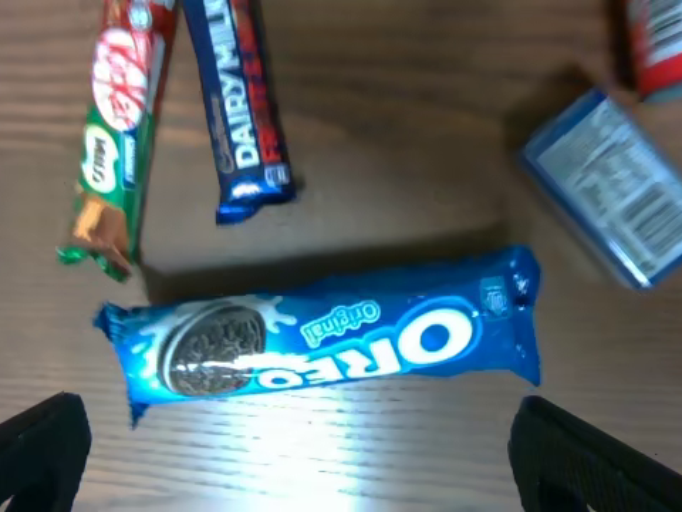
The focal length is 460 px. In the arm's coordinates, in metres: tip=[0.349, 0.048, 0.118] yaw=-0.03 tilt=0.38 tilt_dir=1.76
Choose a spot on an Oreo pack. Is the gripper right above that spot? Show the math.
Oreo pack: pixel (326, 342)
Where the gripper would land: (311, 323)
Error right in the picture ≈ 0.005 m
Error up in the picture ≈ -0.008 m
Picture right, in the arm's axes = (cos(yaw), sin(yaw)) = (cos(-0.03), sin(-0.03)) = (1.000, -0.030)
Picture up, in the arm's axes = (-sin(yaw), cos(yaw)) = (0.030, 1.000)
Move = error right × picture right + error up × picture up = 0.005 × (1.000, -0.030) + (-0.008) × (0.030, 1.000) = (0.005, -0.008) m
Target = tip + move = (0.349, 0.048) + (0.005, -0.008) = (0.354, 0.040) m
Length of the move = √(0.005² + (-0.008)²) = 0.009 m
Lined up (within 0.02 m)? 0.009 < 0.02, so yes
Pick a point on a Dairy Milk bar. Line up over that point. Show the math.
Dairy Milk bar: pixel (249, 105)
Where the gripper would land: (311, 323)
Error right in the picture ≈ -0.029 m
Error up in the picture ≈ 0.089 m
Picture right, in the arm's axes = (cos(yaw), sin(yaw)) = (cos(-0.03), sin(-0.03)) = (1.000, -0.030)
Picture up, in the arm's axes = (-sin(yaw), cos(yaw)) = (0.030, 1.000)
Move = error right × picture right + error up × picture up = -0.029 × (1.000, -0.030) + 0.089 × (0.030, 1.000) = (-0.026, 0.090) m
Target = tip + move = (0.349, 0.048) + (-0.026, 0.090) = (0.323, 0.138) m
Length of the move = √((-0.026)² + 0.090²) = 0.094 m
Lined up to begin with (within 0.02 m)? 0.094 ≥ 0.02, so no
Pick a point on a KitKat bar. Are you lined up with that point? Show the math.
KitKat bar: pixel (118, 128)
Where the gripper would land: (311, 323)
Error right in the picture ≈ -0.087 m
Error up in the picture ≈ 0.079 m
Picture right, in the arm's axes = (cos(yaw), sin(yaw)) = (cos(-0.03), sin(-0.03)) = (1.000, -0.030)
Picture up, in the arm's axes = (-sin(yaw), cos(yaw)) = (0.030, 1.000)
Move = error right × picture right + error up × picture up = -0.087 × (1.000, -0.030) + 0.079 × (0.030, 1.000) = (-0.085, 0.082) m
Target = tip + move = (0.349, 0.048) + (-0.085, 0.082) = (0.264, 0.130) m
Length of the move = √((-0.085)² + 0.082²) = 0.118 m
Lined up (within 0.02 m)? 0.118 ≥ 0.02, so no
